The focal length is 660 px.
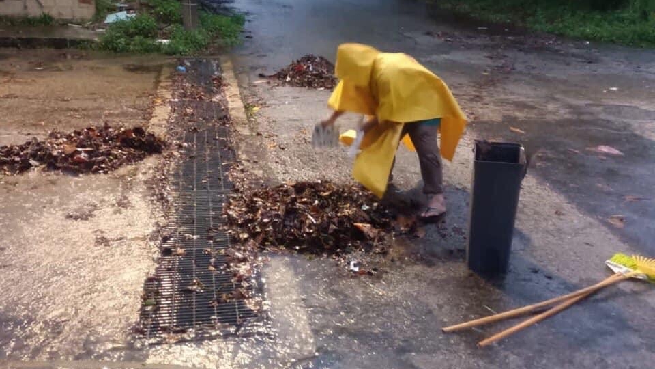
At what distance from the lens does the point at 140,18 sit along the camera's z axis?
463 inches

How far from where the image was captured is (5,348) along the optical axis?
10.9 ft

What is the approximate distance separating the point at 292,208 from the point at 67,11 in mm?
9416

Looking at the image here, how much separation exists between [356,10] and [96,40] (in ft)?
29.7

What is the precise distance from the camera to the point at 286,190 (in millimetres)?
5172

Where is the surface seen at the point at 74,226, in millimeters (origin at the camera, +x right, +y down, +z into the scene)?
(-1788, 296, 4676)

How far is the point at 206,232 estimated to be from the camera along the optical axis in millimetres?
4660

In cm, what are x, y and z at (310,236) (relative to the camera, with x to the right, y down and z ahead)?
(-11, 36, 452)

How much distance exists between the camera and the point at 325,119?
5109 mm

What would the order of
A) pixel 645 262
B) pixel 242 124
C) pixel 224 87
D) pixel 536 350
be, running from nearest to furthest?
pixel 536 350 < pixel 645 262 < pixel 242 124 < pixel 224 87

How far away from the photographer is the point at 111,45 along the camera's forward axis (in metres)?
10.9

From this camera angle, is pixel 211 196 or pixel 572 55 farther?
pixel 572 55

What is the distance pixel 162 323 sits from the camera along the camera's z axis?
11.8 feet

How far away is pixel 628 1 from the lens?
1591cm

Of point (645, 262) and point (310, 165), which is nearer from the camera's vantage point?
point (645, 262)

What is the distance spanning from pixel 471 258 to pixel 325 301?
101 cm

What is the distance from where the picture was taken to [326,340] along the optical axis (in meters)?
3.51

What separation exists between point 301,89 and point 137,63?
2.81 meters

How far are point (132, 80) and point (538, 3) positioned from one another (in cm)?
1253

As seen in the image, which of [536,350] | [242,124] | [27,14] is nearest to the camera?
[536,350]

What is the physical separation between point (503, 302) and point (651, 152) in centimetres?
379

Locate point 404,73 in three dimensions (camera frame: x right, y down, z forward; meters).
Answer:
(0.53, -0.77, 4.60)

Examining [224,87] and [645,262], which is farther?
[224,87]
